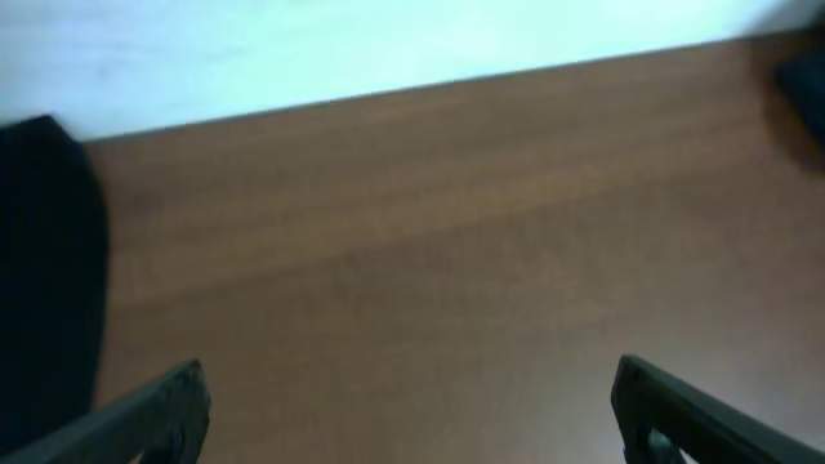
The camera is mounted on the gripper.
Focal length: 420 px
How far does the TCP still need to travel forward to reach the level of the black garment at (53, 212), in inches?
8.6in.
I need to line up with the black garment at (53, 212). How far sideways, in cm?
Left 27.5cm.
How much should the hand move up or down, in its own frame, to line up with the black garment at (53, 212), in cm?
Down 5.3cm.
